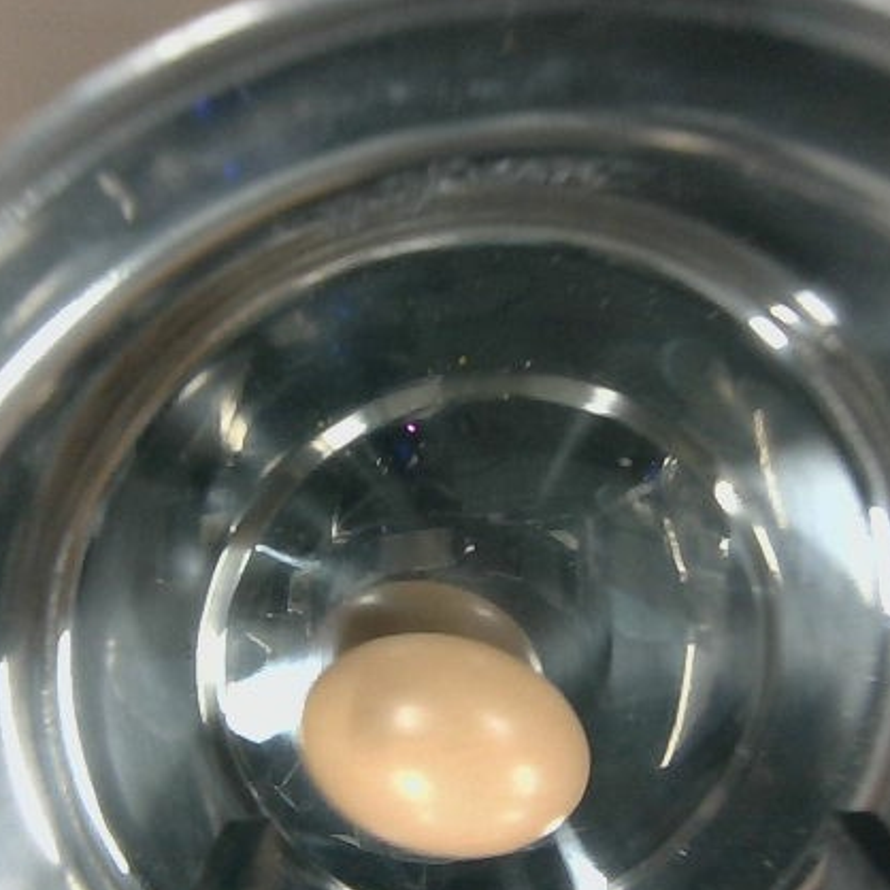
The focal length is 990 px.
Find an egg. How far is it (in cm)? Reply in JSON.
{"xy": [441, 746], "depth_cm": 18.9}
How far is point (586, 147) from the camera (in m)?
0.140
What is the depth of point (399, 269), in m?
0.199
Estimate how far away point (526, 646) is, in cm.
23.1
